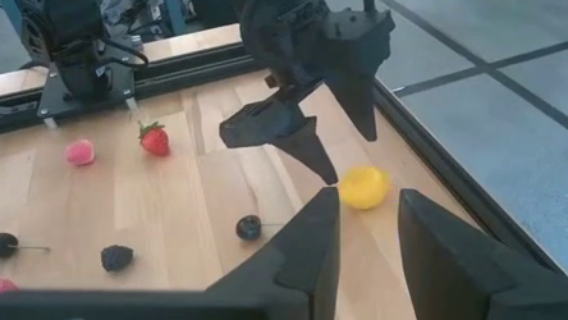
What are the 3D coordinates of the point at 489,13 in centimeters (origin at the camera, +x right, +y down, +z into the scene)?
(146.5, -104.7, 279.7)

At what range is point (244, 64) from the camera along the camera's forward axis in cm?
66.0

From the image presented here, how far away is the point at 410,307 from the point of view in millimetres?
337

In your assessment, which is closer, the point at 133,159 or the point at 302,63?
the point at 302,63

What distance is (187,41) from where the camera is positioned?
769mm

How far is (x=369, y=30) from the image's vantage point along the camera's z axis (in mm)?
308

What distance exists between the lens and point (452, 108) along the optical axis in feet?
6.631

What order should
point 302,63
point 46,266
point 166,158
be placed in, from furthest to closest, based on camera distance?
1. point 166,158
2. point 46,266
3. point 302,63

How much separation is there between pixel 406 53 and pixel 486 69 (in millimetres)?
495

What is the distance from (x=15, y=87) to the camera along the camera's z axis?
2.310 ft

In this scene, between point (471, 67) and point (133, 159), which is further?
point (471, 67)

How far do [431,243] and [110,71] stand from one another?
0.660 meters

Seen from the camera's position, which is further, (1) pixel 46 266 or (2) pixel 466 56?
(2) pixel 466 56

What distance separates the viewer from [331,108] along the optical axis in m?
0.566

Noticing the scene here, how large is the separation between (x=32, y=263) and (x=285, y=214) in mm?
246

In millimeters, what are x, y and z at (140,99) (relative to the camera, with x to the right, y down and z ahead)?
(-209, -90, 637)

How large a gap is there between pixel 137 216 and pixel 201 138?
0.134 m

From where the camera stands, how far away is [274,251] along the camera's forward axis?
72 millimetres

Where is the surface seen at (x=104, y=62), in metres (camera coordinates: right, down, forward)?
(-0.249, -0.138, 0.609)

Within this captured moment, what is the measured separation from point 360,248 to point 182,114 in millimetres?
332

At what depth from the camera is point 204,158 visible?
517mm

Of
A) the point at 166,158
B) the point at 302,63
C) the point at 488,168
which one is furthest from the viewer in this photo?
the point at 488,168

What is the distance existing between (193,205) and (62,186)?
16.9 cm
